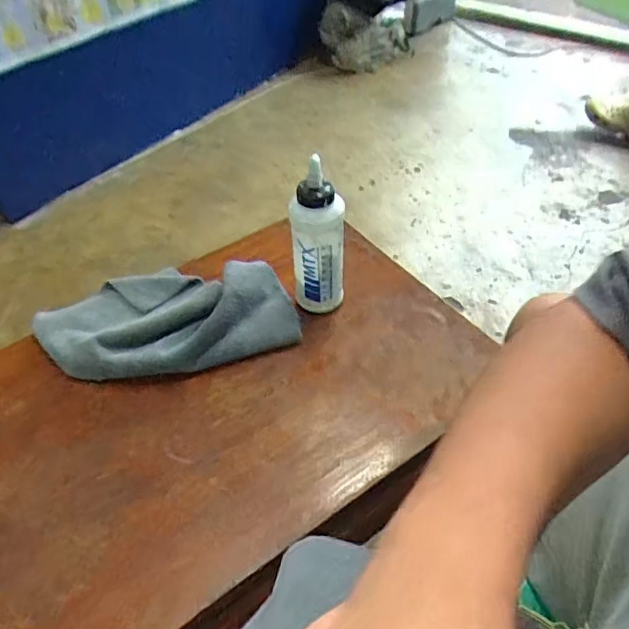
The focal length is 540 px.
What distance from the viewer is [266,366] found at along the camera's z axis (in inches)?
23.88

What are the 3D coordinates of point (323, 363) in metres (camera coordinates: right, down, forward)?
(0.010, 0.056, 0.613)

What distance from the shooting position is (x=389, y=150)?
1.740 metres

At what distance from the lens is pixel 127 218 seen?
5.063 ft

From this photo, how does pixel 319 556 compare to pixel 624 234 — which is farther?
pixel 624 234

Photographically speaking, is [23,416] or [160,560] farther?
[23,416]

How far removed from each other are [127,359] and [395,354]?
30.1 centimetres

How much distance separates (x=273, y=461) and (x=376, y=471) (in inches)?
3.96

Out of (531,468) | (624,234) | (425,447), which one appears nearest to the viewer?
(531,468)

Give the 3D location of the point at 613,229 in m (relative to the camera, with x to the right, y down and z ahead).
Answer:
(0.857, -0.245, 1.557)

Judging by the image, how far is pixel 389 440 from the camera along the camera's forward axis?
1.791 feet

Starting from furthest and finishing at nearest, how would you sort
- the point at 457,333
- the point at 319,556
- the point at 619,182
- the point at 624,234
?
the point at 619,182
the point at 624,234
the point at 457,333
the point at 319,556

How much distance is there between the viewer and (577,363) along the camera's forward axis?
0.300 meters

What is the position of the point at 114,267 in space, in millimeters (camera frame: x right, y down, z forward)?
(-541, -126, 1463)

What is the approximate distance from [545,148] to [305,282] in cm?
157.8

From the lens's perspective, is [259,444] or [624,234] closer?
[259,444]

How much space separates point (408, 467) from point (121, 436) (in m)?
0.298

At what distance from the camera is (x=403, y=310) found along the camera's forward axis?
2.182 ft

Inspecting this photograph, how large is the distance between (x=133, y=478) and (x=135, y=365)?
12.5 cm

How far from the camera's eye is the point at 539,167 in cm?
173.1

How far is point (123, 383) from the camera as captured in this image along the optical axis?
1.984 feet

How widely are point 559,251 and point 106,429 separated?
1276mm

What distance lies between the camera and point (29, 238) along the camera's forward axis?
1527mm
